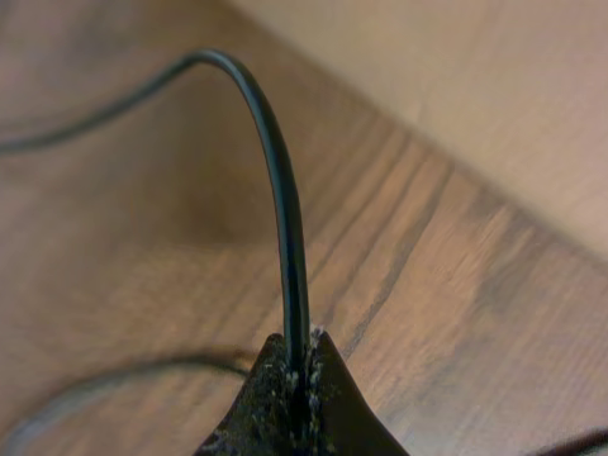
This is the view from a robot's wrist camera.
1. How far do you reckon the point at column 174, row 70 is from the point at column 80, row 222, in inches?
3.8 inches
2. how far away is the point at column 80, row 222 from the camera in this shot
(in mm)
203 millimetres
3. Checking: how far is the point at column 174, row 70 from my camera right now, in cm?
22.2 centimetres
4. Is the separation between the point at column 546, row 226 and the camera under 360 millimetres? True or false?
true
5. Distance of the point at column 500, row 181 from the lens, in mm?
208 millimetres
